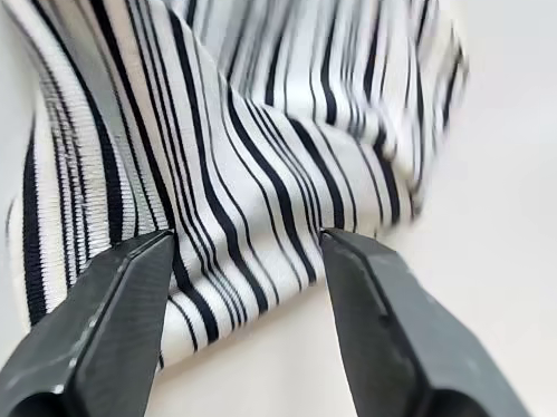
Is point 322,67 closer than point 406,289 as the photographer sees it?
No

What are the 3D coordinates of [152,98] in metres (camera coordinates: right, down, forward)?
(-0.036, -0.031, 0.094)

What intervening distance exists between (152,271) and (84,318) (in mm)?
22

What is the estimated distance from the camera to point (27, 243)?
0.083 metres

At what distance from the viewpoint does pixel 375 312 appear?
63mm

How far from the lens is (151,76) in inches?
3.63

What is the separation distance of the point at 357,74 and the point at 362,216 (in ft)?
0.192

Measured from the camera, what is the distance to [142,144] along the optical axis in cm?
9.6

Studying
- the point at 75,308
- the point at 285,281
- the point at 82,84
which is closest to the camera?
the point at 75,308

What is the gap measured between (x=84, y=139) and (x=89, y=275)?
3.8cm

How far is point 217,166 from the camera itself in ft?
0.352

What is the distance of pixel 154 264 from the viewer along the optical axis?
0.079 metres

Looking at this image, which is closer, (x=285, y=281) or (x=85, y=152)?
(x=85, y=152)

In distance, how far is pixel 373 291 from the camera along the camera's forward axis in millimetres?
66

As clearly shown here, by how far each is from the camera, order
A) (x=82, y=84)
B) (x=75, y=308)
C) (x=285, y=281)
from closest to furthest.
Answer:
(x=75, y=308), (x=82, y=84), (x=285, y=281)

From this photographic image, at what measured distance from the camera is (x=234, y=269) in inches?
4.47

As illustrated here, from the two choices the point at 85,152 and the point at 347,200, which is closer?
the point at 85,152

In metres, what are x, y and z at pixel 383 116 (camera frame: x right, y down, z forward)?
(0.042, -0.037, 0.142)

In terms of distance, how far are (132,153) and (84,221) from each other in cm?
2.3

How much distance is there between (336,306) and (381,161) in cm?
7.3

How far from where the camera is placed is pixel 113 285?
0.210 ft

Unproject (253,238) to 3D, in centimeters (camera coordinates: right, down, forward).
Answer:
(-0.8, 1.0, 11.5)

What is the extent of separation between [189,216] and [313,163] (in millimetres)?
50
